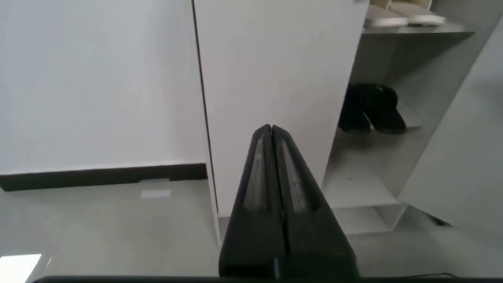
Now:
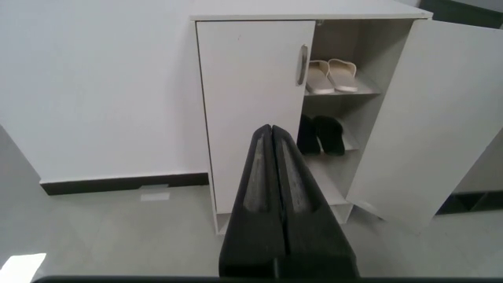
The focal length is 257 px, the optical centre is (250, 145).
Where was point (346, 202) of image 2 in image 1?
[397, 202]
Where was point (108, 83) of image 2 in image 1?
[67, 32]
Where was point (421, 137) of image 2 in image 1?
out of view
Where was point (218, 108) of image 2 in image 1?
[220, 45]
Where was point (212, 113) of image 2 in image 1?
[211, 55]
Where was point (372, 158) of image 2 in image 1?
[450, 137]
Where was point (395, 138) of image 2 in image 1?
[497, 104]
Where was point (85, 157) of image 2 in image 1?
[48, 141]
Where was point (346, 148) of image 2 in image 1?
[407, 125]
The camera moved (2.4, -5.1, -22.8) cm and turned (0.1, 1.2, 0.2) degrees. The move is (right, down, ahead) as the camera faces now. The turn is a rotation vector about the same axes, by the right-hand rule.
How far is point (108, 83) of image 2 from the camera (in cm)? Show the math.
Match in image 1: (67, 32)
Lens distortion: small
Corrected for the turn = (67, 32) rotated by (-0.1, -1.2, -0.2) degrees = (59, 31)
Shift in y = 31 - 83 = -52 px
Pixels from centre = 31 - 145 = -114 px
Depth = (focal length · move down - pixels from centre · move ahead) / shift = (257 · (-5.1) - (-114) · (-22.8)) / (-52) = (-1310.7 - 2599.2) / (-52) = -3909.9 / (-52) = 75.2 cm
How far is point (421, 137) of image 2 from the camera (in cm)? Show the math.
Match in image 1: out of view, so can't triangulate
Depth by eye ≈ 61.0 cm
